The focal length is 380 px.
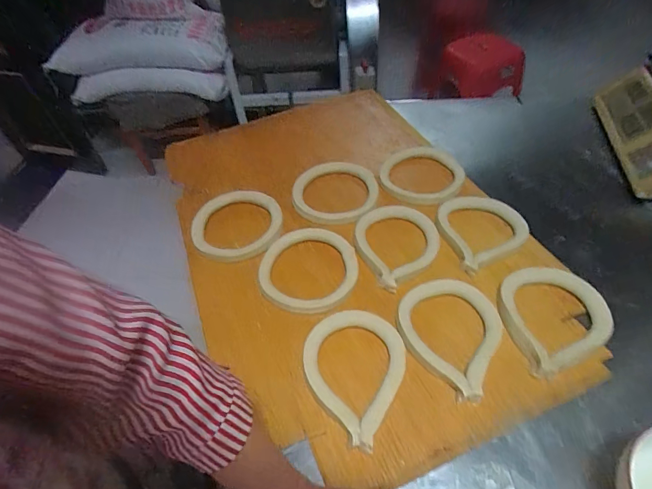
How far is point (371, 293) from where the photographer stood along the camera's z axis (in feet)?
1.919

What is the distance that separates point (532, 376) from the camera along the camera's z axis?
1.581 feet

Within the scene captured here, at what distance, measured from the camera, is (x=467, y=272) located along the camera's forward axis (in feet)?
1.958

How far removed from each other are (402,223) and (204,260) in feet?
1.130

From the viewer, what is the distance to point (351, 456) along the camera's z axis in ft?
1.426

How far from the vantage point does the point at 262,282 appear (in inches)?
23.55

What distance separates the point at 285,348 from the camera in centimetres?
53.5

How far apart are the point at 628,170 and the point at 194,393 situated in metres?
0.849

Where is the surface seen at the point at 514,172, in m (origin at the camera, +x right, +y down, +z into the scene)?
(0.555, -0.212, 1.125)

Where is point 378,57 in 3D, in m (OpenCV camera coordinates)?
(0.241, -0.866, 1.764)

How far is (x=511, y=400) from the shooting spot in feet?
1.535

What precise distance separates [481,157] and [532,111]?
0.177 m

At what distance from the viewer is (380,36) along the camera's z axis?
164.6cm

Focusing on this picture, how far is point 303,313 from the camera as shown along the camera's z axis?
0.556 m

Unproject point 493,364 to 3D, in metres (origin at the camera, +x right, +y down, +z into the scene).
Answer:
(0.216, 0.155, 0.492)

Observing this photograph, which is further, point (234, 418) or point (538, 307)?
point (538, 307)

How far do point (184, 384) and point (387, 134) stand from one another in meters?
0.723

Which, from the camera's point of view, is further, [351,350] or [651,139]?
[651,139]

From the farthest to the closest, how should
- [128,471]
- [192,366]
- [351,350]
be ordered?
1. [351,350]
2. [128,471]
3. [192,366]

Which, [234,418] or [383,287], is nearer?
[234,418]

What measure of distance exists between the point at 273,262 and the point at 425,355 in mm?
275

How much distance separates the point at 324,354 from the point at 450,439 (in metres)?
0.184

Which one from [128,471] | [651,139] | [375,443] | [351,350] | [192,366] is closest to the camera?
[192,366]
